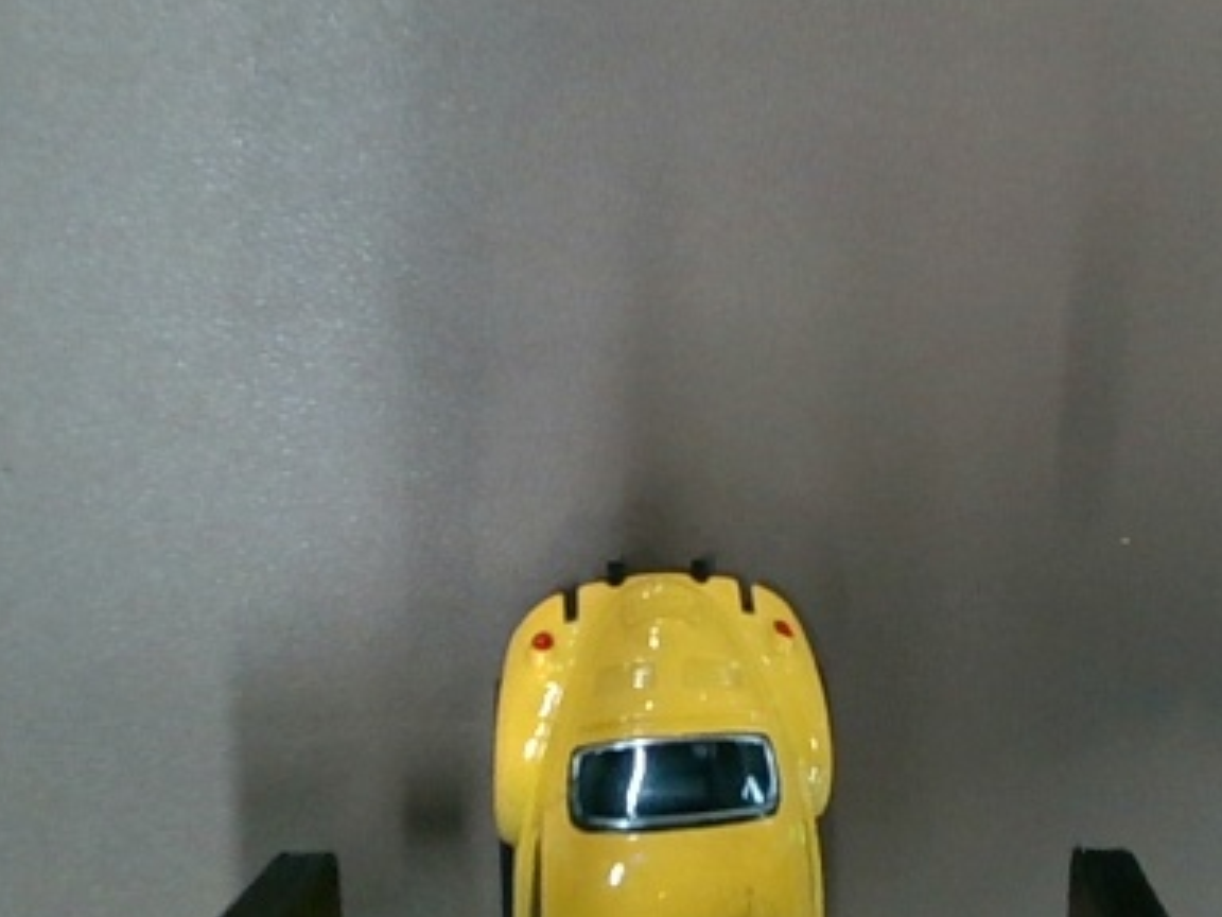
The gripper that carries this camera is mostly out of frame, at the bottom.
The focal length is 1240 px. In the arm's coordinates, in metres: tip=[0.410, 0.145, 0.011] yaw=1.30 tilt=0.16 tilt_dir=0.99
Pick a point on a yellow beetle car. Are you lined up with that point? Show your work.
Yellow beetle car: at (666, 902)
Where the gripper would land: (708, 875)
Gap right in the image: about -0.005 m
Gap up in the image: about 0.005 m, after correcting for the viewing angle (in raw pixels, the point is below the landing spot)
Image right, in the arm's axes = (cos(yaw), sin(yaw)) = (cos(1.30), sin(1.30)) = (0.267, 0.964)
Image up, in the arm's axes = (-sin(yaw), cos(yaw)) = (-0.964, 0.267)
Move = gap right * image right + gap up * image up = -0.005 * (0.267, 0.964) + 0.005 * (-0.964, 0.267) = (-0.006, -0.003) m
Goal = tip + move = (0.410, 0.145) + (-0.006, -0.003) = (0.404, 0.142) m
Distance to move = sqrt((-0.006)^2 + (-0.003)^2) = 0.007 m
Lined up (within 0.02 m)? 0.007 < 0.02, so yes
